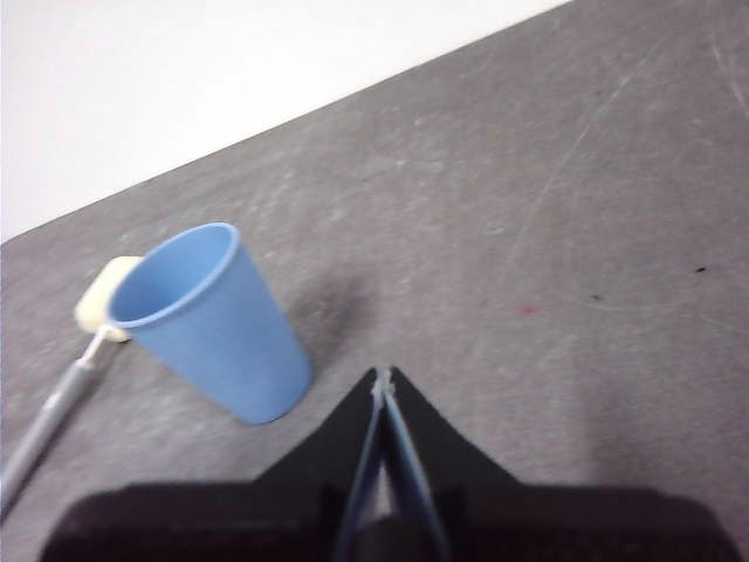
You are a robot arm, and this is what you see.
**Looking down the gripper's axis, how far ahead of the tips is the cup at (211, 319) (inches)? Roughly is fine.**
5

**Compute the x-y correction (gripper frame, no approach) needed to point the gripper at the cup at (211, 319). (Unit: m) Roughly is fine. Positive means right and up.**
[-0.09, -0.04]

